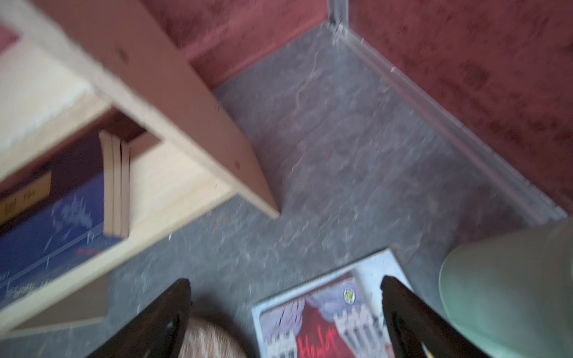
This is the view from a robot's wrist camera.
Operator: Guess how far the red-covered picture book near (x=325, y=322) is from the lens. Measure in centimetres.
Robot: 23.4 centimetres
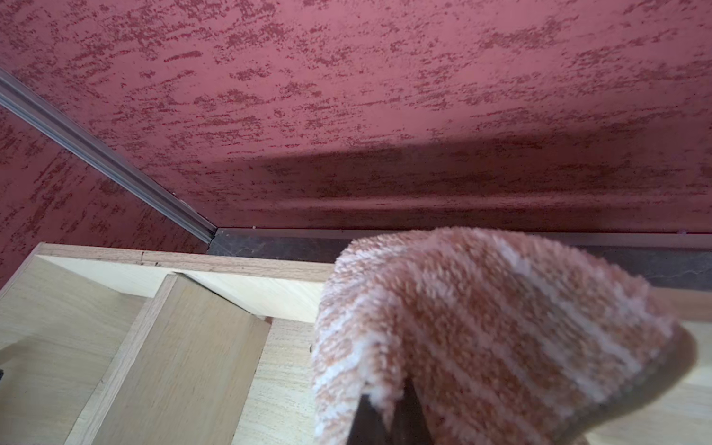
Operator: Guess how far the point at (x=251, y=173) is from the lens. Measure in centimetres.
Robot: 60.3 centimetres
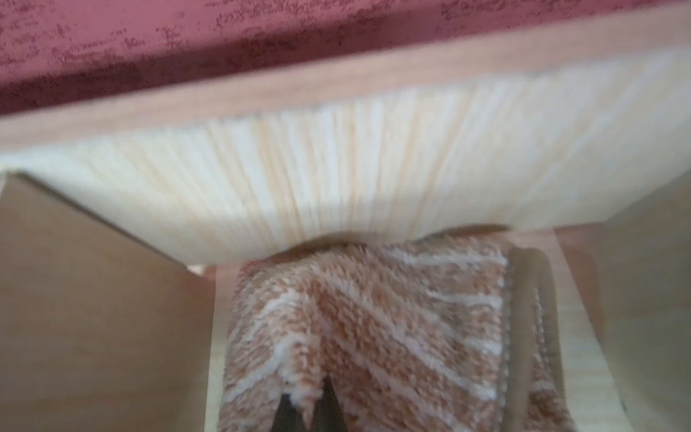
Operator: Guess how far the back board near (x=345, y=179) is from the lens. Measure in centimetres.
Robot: 9.1 centimetres
